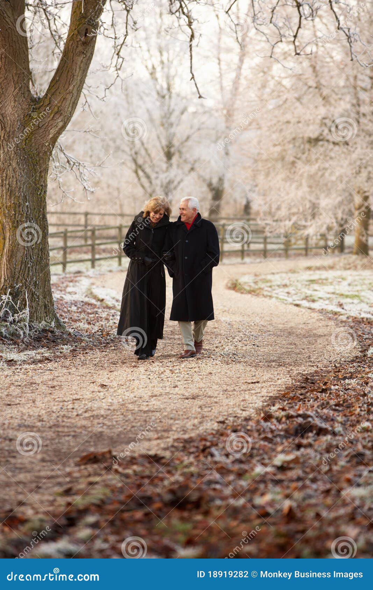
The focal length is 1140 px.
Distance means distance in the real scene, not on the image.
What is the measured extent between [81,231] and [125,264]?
163 inches

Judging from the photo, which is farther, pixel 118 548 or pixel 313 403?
pixel 313 403

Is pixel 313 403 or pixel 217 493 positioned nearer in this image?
pixel 217 493

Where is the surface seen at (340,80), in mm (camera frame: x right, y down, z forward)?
(4850, -6770, 35937)

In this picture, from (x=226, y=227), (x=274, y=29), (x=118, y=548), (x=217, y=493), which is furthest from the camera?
(x=226, y=227)

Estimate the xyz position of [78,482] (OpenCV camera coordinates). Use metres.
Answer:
(-0.67, 1.17, 7.11)

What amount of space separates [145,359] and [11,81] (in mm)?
4131

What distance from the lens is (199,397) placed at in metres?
10.6

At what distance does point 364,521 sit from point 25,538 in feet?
5.80

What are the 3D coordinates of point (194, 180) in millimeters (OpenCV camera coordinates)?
(387, -5303, 52750)

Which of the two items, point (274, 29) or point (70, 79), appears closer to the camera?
point (70, 79)

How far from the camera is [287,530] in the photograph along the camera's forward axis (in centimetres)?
589

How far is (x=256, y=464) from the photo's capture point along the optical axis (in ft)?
24.9

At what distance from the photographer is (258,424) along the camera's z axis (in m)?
9.12

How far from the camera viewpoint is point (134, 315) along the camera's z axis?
1389cm

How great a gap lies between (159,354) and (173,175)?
3615 cm

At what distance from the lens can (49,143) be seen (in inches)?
611

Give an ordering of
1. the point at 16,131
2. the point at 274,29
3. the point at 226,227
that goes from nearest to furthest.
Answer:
the point at 16,131
the point at 274,29
the point at 226,227

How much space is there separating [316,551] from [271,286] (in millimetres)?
24903

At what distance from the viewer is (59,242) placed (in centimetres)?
4928

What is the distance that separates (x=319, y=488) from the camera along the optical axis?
6816 mm

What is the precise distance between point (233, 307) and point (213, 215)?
34.1 m

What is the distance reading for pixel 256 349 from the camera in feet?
49.9
